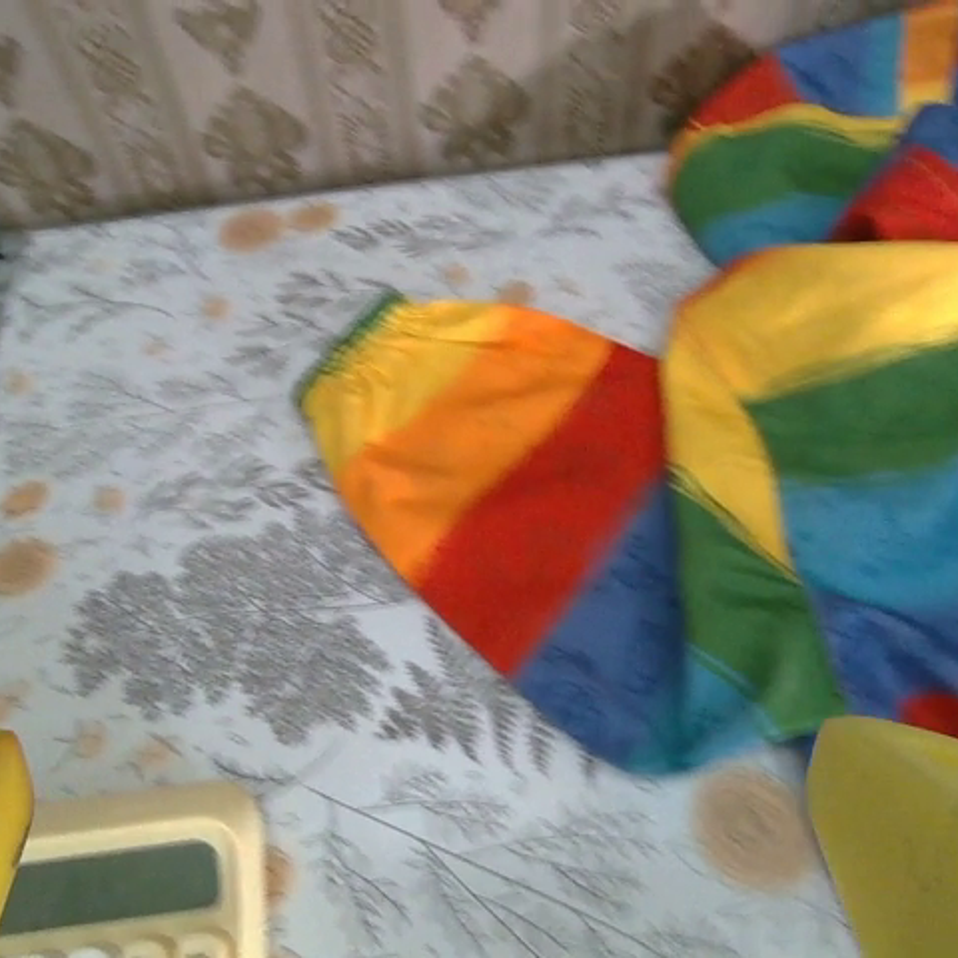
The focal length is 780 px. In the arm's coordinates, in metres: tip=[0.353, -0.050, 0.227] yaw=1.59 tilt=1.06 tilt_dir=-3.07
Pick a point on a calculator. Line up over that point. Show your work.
Calculator: at (130, 887)
Going straight down, the gripper lands at: (478, 928)
Error right in the picture ≈ -0.117 m
Error up in the picture ≈ 0.011 m
Picture right, in the arm's axes = (cos(yaw), sin(yaw)) = (cos(1.59), sin(1.59)) = (-0.019, 1.000)
Picture up, in the arm's axes = (-sin(yaw), cos(yaw)) = (-1.000, -0.019)
Move = error right × picture right + error up × picture up = -0.117 × (-0.019, 1.000) + 0.011 × (-1.000, -0.019) = (-0.009, -0.117) m
Target = tip + move = (0.353, -0.050) + (-0.009, -0.117) = (0.344, -0.167) m
Distance to move = √((-0.009)² + (-0.117)²) = 0.117 m
Lined up before the move (within 0.02 m)? 0.117 ≥ 0.02, so no
